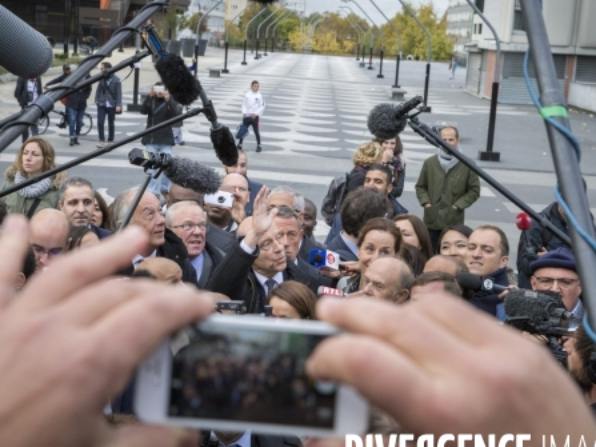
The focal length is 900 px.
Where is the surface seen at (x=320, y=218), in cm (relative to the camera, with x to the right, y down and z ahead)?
(37, -9, 1468)

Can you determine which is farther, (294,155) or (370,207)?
(294,155)

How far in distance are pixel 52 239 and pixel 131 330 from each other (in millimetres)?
4995

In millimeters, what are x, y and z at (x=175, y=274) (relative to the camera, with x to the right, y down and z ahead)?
(-661, 273, 4833)

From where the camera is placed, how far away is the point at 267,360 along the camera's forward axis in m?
1.01

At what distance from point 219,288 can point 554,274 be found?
2.14 meters

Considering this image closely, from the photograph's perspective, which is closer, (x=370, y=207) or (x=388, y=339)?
(x=388, y=339)

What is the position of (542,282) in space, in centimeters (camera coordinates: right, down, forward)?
(157, 38, 578)

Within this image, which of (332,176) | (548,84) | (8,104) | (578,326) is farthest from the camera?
(8,104)

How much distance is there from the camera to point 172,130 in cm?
1848

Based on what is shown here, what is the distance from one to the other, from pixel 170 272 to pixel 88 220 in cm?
245

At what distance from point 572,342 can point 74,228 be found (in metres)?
3.73

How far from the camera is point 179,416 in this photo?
1.02 metres

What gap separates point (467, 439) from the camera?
0.86 metres

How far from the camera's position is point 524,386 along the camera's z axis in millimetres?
875

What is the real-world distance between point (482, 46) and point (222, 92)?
1542 centimetres

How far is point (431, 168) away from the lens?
11.5 meters

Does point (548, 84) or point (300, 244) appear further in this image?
point (300, 244)

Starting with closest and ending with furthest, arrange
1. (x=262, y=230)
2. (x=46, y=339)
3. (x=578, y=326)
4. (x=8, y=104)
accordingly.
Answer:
(x=46, y=339)
(x=578, y=326)
(x=262, y=230)
(x=8, y=104)

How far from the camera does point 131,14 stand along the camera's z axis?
79.2m

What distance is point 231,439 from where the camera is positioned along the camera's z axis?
359 cm

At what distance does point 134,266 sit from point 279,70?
5785 centimetres

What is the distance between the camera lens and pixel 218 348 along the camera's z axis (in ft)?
3.35
